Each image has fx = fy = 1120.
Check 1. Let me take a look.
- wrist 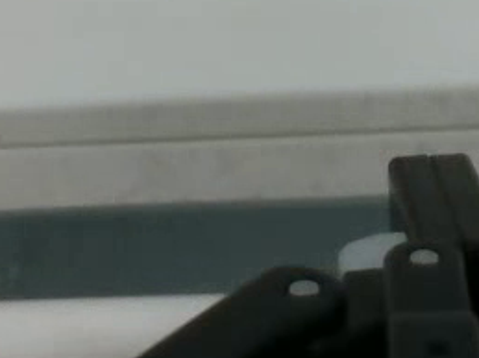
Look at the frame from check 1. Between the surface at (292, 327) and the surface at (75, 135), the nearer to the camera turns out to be the surface at (292, 327).
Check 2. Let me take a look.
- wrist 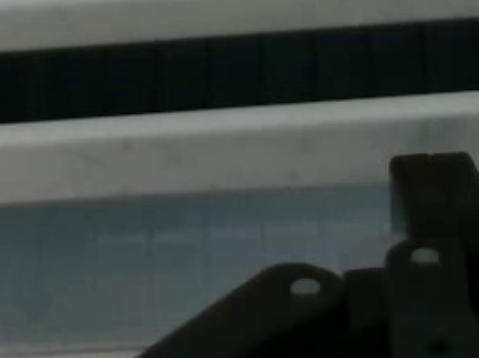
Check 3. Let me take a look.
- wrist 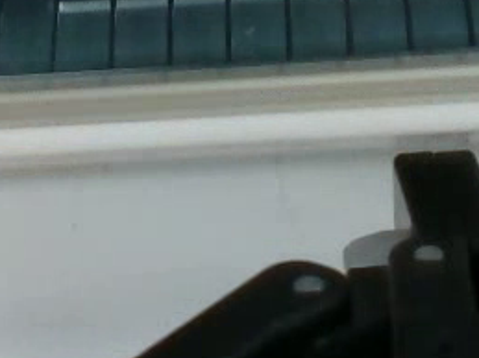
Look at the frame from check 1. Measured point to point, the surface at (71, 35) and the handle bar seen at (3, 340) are 3 inches apart.
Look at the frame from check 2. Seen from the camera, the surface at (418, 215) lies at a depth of 6 inches.
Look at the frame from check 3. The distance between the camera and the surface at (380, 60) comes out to 17 inches.
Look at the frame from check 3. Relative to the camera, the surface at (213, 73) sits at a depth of 17 inches.
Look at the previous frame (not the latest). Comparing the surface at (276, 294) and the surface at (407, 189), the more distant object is the surface at (407, 189).
